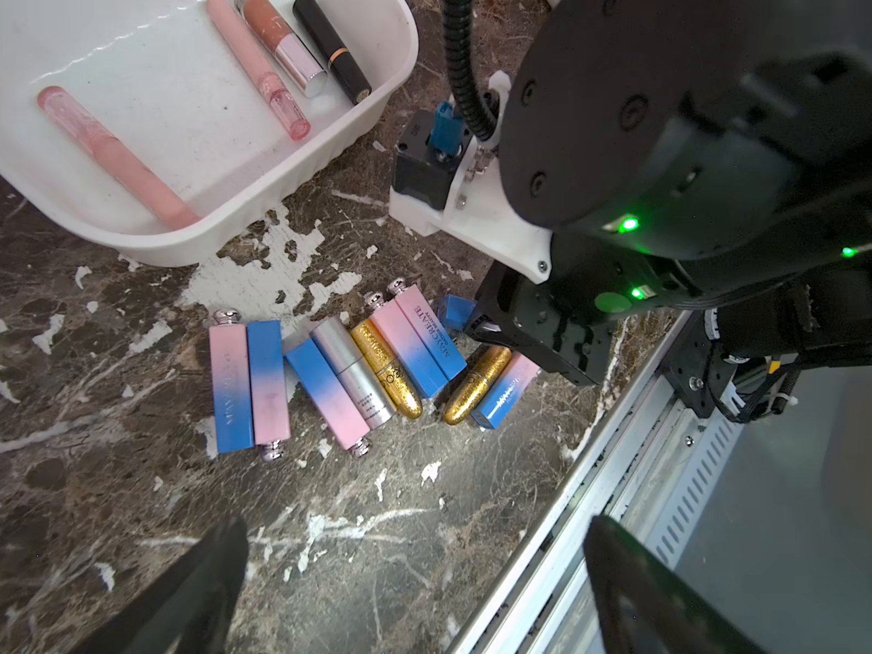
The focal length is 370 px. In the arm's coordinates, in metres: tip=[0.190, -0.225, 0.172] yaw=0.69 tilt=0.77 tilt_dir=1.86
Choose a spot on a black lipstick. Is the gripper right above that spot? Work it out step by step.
Black lipstick: pixel (329, 51)
Going straight down, the gripper lands at: (329, 462)
Offset right in the image ≈ -0.018 m
Offset up in the image ≈ 0.280 m
Image right, in the arm's axes = (cos(yaw), sin(yaw)) = (cos(0.69), sin(0.69)) = (0.771, 0.637)
Image up, in the arm's axes = (-sin(yaw), cos(yaw)) = (-0.637, 0.771)
Move = offset right · image right + offset up · image up = -0.018 · (0.771, 0.637) + 0.280 · (-0.637, 0.771) = (-0.192, 0.204) m
New position = tip + move = (0.190, -0.225) + (-0.192, 0.204) = (-0.002, -0.021) m
Distance to move = √((-0.192)² + 0.204²) = 0.280 m
Lined up (within 0.02 m)? 0.280 ≥ 0.02, so no
